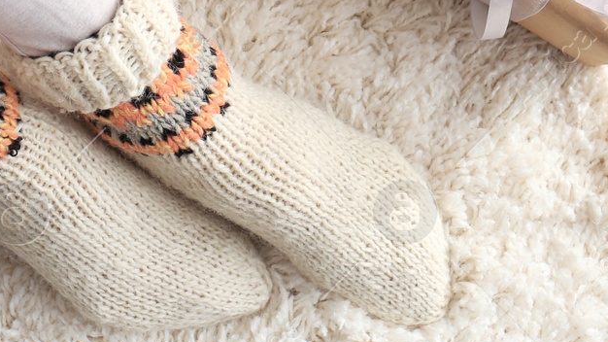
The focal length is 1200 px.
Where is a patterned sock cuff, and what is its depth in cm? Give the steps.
Pixel: (172, 101)
Edges: (118, 148), (221, 55)
Span in the image = √((221 - 118)² + (148 - 55)²) = 139 px
Real span ≈ 7.8 cm
Depth = focal length × real span / span in the image = 1200 × 7.8 / 139 = 67.3 cm
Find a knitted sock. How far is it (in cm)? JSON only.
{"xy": [45, 188], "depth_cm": 68.3}
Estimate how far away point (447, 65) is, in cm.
78.5
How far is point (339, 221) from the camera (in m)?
0.726
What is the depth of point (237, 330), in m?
0.765
